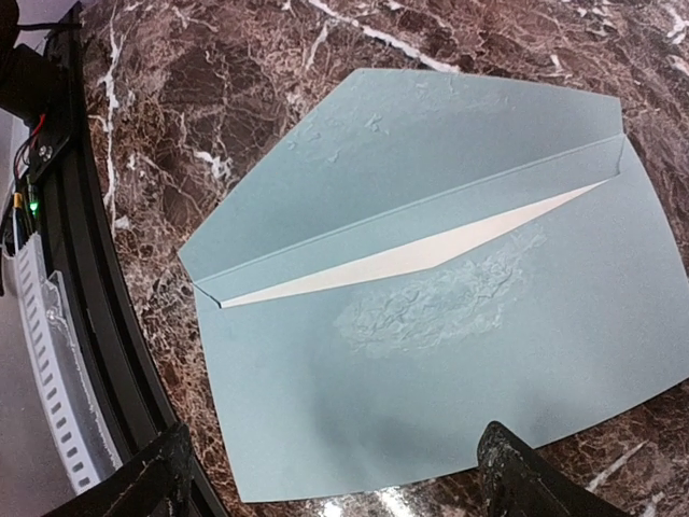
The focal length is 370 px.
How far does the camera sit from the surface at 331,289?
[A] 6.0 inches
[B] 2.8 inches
A
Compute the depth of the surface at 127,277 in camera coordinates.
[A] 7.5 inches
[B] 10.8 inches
A
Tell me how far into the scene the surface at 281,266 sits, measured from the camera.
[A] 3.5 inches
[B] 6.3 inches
B
